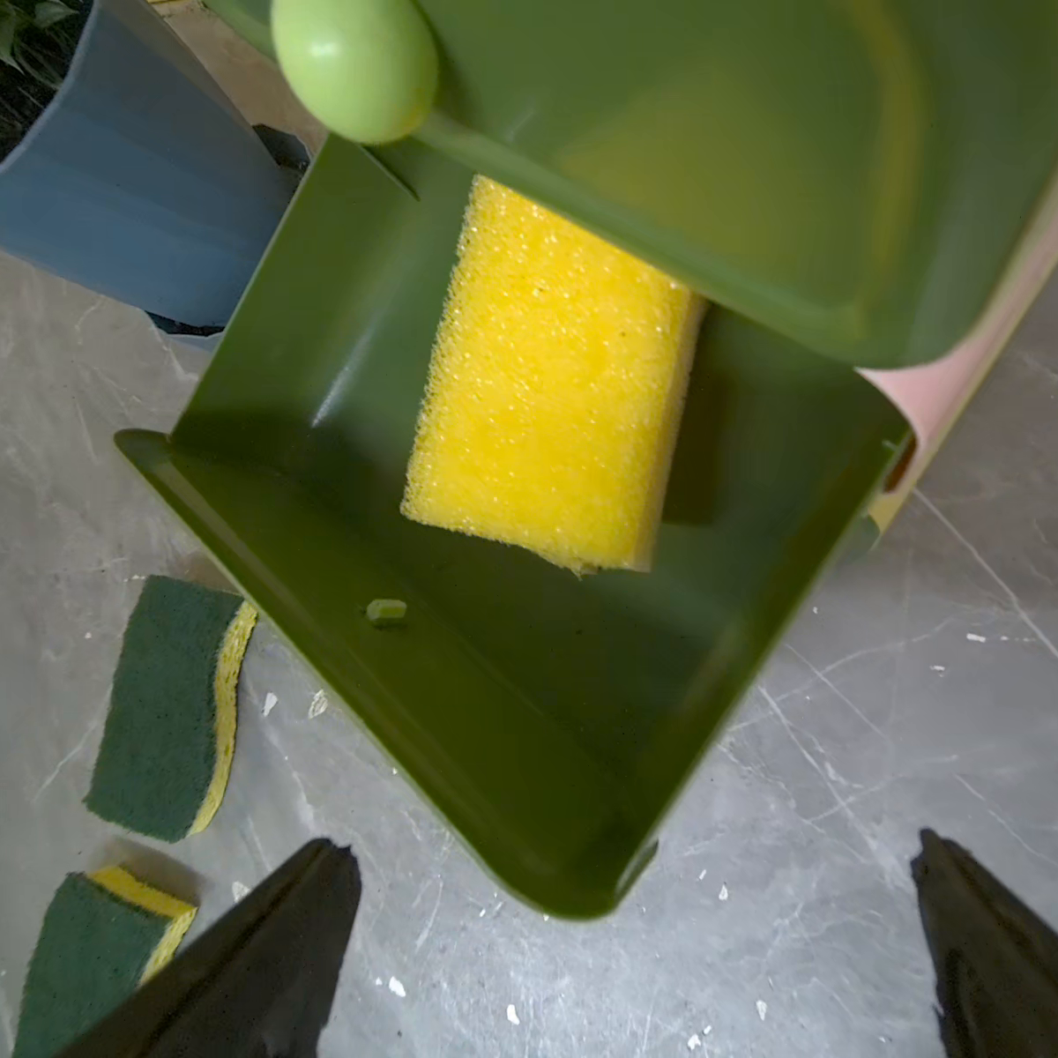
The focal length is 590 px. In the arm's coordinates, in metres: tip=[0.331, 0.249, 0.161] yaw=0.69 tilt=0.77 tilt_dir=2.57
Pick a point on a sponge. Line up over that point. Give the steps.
Sponge: pixel (543, 446)
Where the gripper would land: (729, 772)
Offset right in the image ≈ -0.031 m
Offset up in the image ≈ 0.085 m
Image right, in the arm's axes = (cos(yaw), sin(yaw)) = (cos(0.69), sin(0.69)) = (0.771, 0.637)
Image up, in the arm's axes = (-sin(yaw), cos(yaw)) = (-0.637, 0.771)
Move = offset right × image right + offset up × image up = -0.031 × (0.771, 0.637) + 0.085 × (-0.637, 0.771) = (-0.078, 0.046) m
Goal = tip + move = (0.331, 0.249) + (-0.078, 0.046) = (0.253, 0.295) m
Distance to move = √((-0.078)² + 0.046²) = 0.091 m
Lined up to begin with (within 0.02 m)? 0.091 ≥ 0.02, so no
